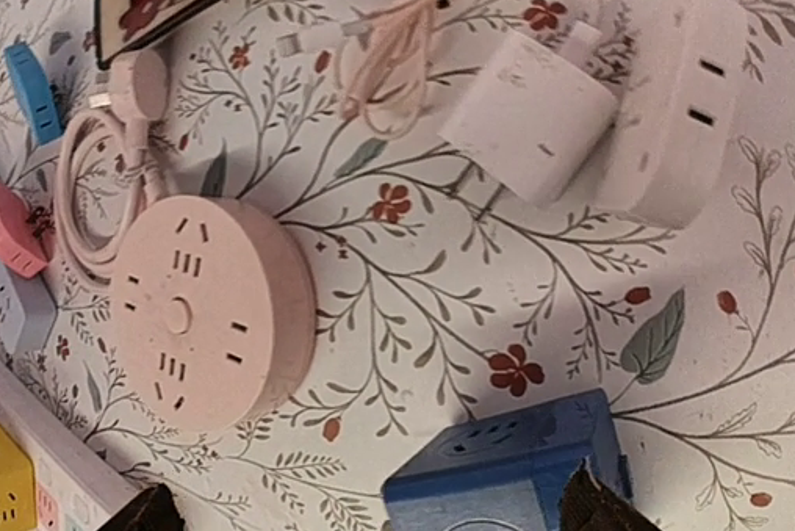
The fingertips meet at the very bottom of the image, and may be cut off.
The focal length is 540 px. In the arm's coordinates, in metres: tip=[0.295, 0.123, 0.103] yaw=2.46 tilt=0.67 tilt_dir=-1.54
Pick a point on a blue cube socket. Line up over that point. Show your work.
Blue cube socket: at (503, 472)
Going straight down, the gripper lands at: (497, 400)
Offset right in the image ≈ 0.016 m
Offset up in the image ≈ -0.004 m
Image right, in the arm's axes = (cos(yaw), sin(yaw)) = (cos(2.46), sin(2.46)) = (-0.777, 0.630)
Image up, in the arm's axes = (-sin(yaw), cos(yaw)) = (-0.630, -0.777)
Move = offset right · image right + offset up · image up = 0.016 · (-0.777, 0.630) + (-0.004) · (-0.630, -0.777) = (-0.010, 0.013) m
Goal = tip + move = (0.295, 0.123) + (-0.010, 0.013) = (0.285, 0.136) m
Length of the move = √((-0.010)² + 0.013²) = 0.016 m
Lined up already (within 0.02 m)? 0.016 < 0.02, so yes
